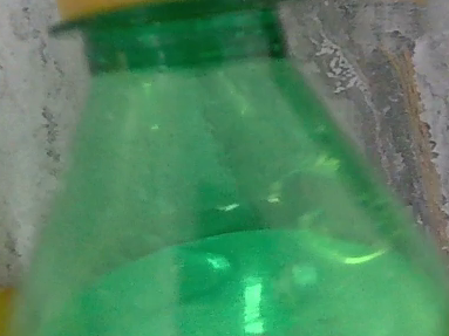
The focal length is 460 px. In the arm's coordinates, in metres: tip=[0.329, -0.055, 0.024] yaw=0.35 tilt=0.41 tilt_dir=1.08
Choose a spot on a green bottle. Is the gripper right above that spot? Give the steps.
Green bottle: at (163, 314)
Going straight down, the gripper lands at: (247, 307)
Error right in the image ≈ -0.019 m
Error up in the image ≈ 0.009 m
Image right, in the arm's axes = (cos(yaw), sin(yaw)) = (cos(0.35), sin(0.35)) = (0.939, 0.343)
Image up, in the arm's axes = (-sin(yaw), cos(yaw)) = (-0.343, 0.939)
Move = error right × image right + error up × image up = -0.019 × (0.939, 0.343) + 0.009 × (-0.343, 0.939) = (-0.021, 0.002) m
Target = tip + move = (0.329, -0.055) + (-0.021, 0.002) = (0.308, -0.053) m
Distance to move = √((-0.021)² + 0.002²) = 0.021 m
Lined up (within 0.02 m)? 0.021 ≥ 0.02, so no
